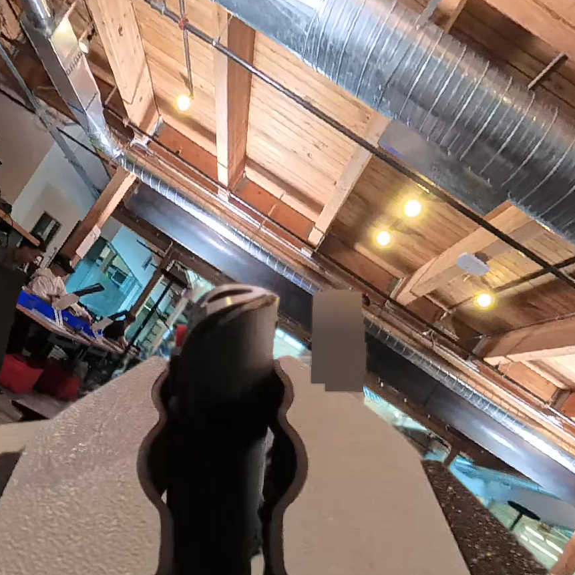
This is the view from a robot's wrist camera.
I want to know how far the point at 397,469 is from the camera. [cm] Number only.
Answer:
9.0
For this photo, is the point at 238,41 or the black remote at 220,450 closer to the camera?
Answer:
black remote at 220,450
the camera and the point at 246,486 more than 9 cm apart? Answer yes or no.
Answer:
yes
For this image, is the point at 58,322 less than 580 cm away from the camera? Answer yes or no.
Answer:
yes
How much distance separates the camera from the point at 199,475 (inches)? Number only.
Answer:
4.3
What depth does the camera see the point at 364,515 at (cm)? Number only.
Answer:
7.9
